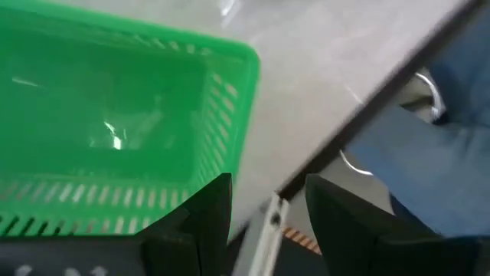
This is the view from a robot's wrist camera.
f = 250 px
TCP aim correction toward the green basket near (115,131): left: 9 cm; up: 1 cm
